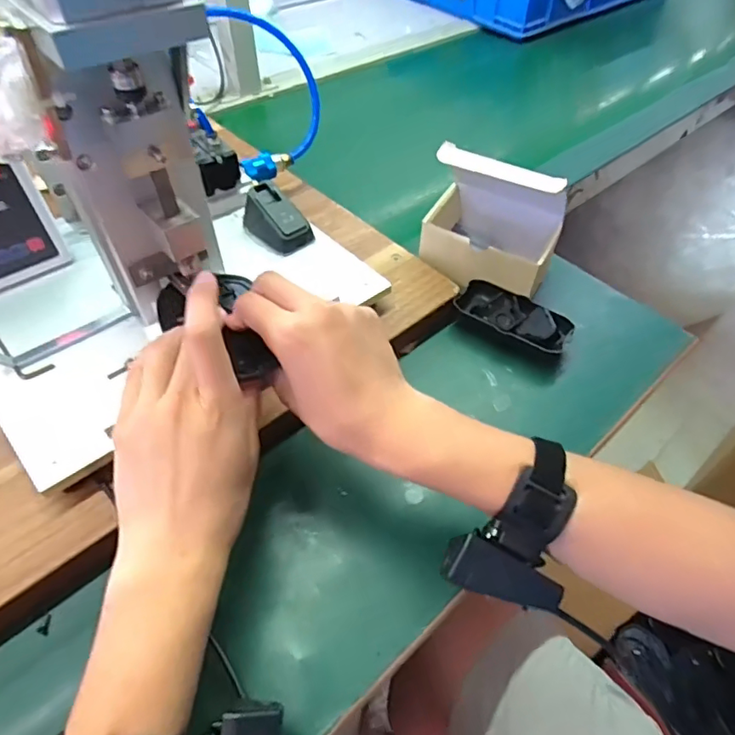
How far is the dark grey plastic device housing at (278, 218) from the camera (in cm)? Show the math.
Edge pixels: (248, 190), (307, 245)
True size: about 7.5 cm
Size in the image = sqrt((307 - 248)^2 + (245 - 190)^2) = 81 px
Focal length: about 540 px
Depth = focal length * true size / size in the image = 540 * 7.5 / 81 = 50.0 cm
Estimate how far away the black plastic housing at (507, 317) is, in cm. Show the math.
Edge pixels: (459, 294), (569, 340)
True size: about 11.3 cm
Size in the image = sqrt((569 - 459)^2 + (340 - 294)^2) = 119 px
Depth = focal length * true size / size in the image = 540 * 11.3 / 119 = 51.3 cm
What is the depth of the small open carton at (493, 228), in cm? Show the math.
Edge pixels: (427, 214), (552, 253)
True size: about 12.8 cm
Size in the image = sqrt((552 - 427)^2 + (253 - 214)^2) = 131 px
Depth = focal length * true size / size in the image = 540 * 12.8 / 131 = 52.8 cm
